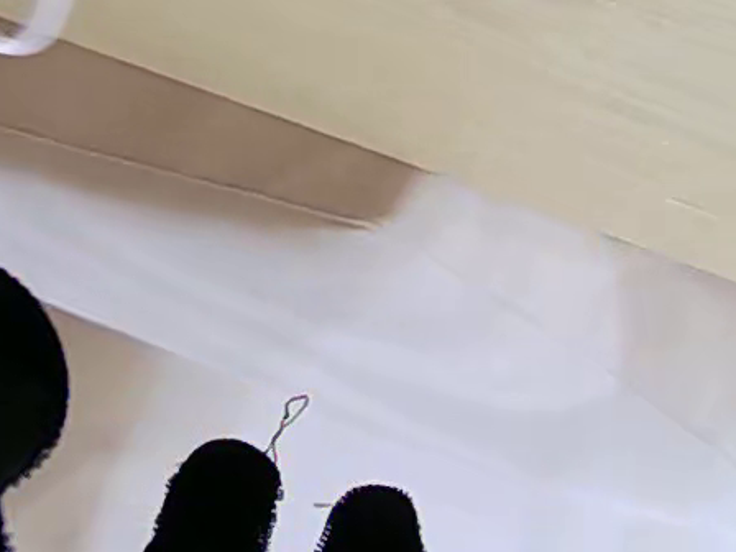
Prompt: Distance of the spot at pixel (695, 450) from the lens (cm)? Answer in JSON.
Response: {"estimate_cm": 50.2}

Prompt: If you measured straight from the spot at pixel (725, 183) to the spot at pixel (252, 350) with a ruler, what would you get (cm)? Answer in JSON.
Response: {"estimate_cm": 24.2}

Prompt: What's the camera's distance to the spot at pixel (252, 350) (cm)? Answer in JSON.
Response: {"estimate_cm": 48.2}

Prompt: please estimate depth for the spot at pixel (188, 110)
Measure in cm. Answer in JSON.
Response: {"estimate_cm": 48.1}

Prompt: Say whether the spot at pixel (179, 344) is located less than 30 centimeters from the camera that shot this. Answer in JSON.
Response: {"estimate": false}

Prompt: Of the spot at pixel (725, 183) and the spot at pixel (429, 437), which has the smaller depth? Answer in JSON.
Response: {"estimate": "spot at pixel (725, 183)"}

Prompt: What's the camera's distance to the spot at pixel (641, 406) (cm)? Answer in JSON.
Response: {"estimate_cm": 50.3}

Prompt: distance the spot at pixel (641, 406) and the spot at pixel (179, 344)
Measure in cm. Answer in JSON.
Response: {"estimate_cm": 24.8}

